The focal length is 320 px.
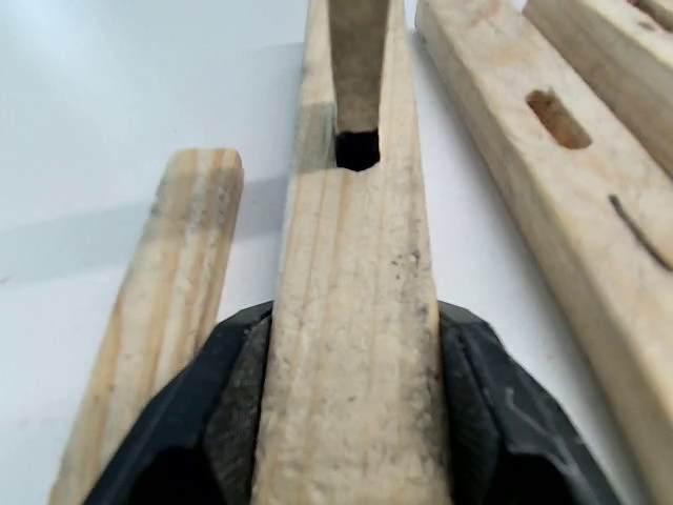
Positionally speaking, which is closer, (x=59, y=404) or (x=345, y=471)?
(x=345, y=471)

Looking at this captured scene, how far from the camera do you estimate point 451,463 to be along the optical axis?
2.51 inches

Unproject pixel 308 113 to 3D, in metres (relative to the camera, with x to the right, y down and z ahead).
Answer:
(-0.013, -0.056, 0.109)

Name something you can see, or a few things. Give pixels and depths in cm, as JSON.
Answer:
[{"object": "thin stick", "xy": [158, 316], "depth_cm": 9.3}]

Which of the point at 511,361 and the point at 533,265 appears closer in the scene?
the point at 511,361

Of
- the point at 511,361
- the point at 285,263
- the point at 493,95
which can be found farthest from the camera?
the point at 493,95

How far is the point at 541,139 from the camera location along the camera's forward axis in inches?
4.25

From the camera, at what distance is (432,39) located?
0.163 metres

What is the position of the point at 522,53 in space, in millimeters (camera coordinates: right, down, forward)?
(74, -95, 134)

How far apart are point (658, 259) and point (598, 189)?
2.6cm

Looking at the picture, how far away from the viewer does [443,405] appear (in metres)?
0.068

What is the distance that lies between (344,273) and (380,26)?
0.170 feet

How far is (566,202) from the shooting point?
0.308 feet

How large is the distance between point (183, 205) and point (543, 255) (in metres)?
0.125

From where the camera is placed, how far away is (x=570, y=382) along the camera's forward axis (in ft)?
0.300

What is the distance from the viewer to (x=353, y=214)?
90mm

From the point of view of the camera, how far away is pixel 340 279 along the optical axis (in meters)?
0.081

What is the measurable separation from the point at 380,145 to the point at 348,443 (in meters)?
0.083
